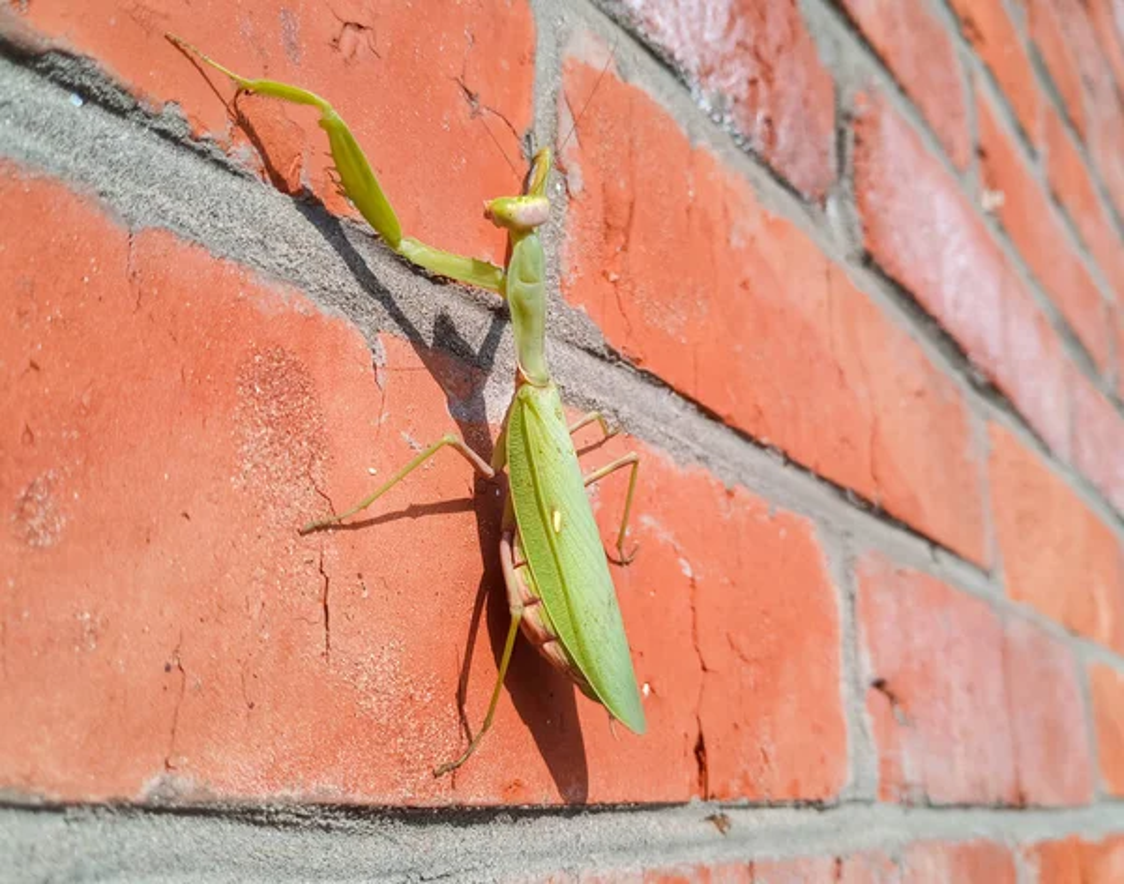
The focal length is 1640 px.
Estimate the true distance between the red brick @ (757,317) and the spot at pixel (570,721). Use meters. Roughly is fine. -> It's about 0.16m.
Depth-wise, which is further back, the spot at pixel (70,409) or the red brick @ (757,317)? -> The red brick @ (757,317), by depth.
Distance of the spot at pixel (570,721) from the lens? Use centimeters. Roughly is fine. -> About 39cm from the camera.
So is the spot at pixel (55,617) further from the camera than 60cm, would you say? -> Nope.
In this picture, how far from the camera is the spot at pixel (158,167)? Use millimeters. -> 324mm from the camera.
